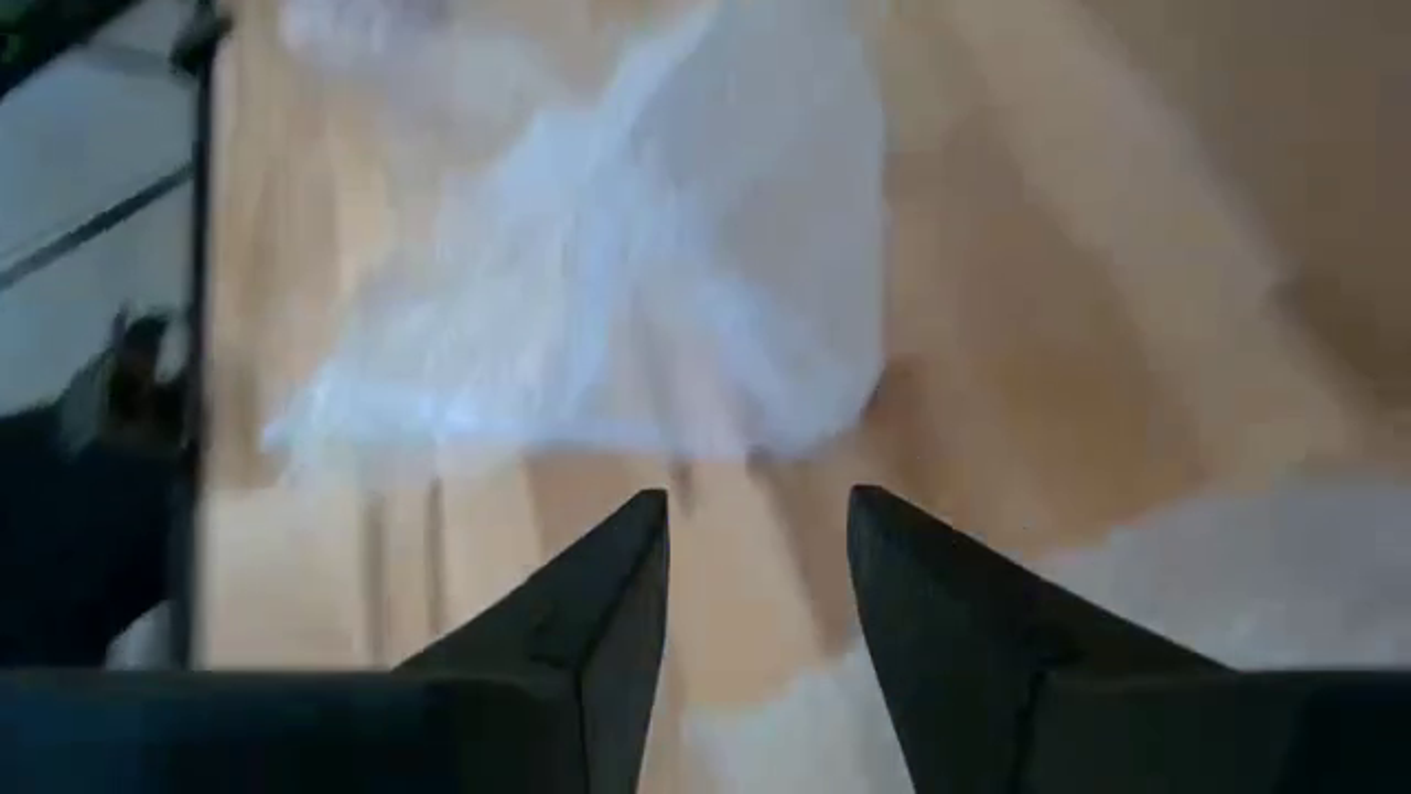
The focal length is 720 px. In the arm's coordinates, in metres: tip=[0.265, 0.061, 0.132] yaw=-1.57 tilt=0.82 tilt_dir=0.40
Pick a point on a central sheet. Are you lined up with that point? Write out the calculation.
Central sheet: at (739, 287)
Going straight down, the gripper lands at: (898, 603)
Offset right in the image ≈ -0.051 m
Offset up in the image ≈ 0.124 m
Image right, in the arm's axes = (cos(yaw), sin(yaw)) = (cos(-1.57), sin(-1.57)) = (0.001, -1.000)
Image up, in the arm's axes = (-sin(yaw), cos(yaw)) = (1.000, 0.001)
Move = offset right × image right + offset up × image up = -0.051 × (0.001, -1.000) + 0.124 × (1.000, 0.001) = (0.124, 0.051) m
Target = tip + move = (0.265, 0.061) + (0.124, 0.051) = (0.389, 0.112) m
Length of the move = √(0.124² + 0.051²) = 0.134 m
Lined up (within 0.02 m)? 0.134 ≥ 0.02, so no
